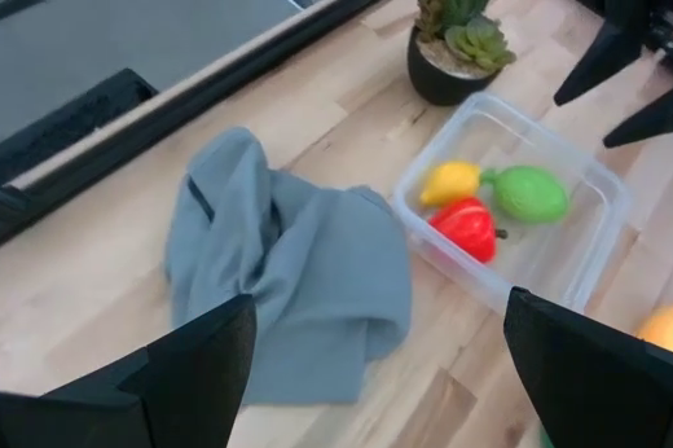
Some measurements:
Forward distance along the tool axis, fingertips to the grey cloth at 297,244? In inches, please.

7.1 in

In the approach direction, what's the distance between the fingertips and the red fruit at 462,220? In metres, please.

0.233 m

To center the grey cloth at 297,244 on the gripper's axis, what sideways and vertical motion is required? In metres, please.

0.041 m to the left, then 0.050 m down

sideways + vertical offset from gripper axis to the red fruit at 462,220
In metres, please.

0.090 m to the right, then 0.049 m down

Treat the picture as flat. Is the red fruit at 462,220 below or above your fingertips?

above

